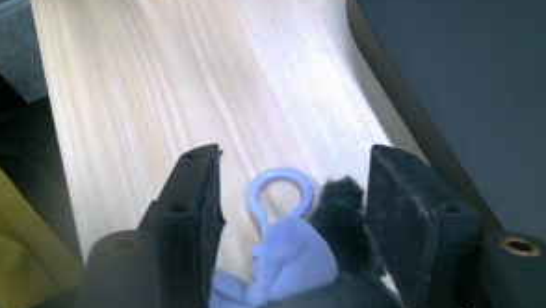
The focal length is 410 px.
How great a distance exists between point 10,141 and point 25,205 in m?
0.067

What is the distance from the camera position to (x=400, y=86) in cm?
16.5

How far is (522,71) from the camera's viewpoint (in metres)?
0.175

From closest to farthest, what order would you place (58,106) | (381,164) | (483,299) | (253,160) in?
(483,299) → (381,164) → (253,160) → (58,106)

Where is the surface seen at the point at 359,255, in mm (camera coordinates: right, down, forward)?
(32, 38, 152)

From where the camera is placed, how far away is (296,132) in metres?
0.183

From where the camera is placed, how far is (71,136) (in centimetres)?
20.0

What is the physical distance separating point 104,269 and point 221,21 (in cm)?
17.3

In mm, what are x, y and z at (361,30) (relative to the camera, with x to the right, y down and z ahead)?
(38, -54, 176)

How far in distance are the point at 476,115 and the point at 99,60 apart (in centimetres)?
18.7

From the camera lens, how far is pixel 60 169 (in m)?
0.282

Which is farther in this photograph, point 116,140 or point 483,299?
point 116,140

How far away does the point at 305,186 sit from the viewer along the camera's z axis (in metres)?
0.173

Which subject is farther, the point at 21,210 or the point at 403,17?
the point at 21,210

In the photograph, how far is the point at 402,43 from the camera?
188 mm

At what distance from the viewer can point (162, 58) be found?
20.8 centimetres

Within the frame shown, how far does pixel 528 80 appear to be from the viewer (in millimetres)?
174

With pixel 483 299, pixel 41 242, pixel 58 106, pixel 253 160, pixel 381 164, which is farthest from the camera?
pixel 41 242

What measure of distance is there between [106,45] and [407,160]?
0.183m

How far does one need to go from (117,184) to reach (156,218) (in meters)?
0.127

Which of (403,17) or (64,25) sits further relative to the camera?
(64,25)

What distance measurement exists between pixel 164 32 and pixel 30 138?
0.544 ft

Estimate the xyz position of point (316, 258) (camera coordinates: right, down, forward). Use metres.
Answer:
(0.015, 0.037, 0.145)
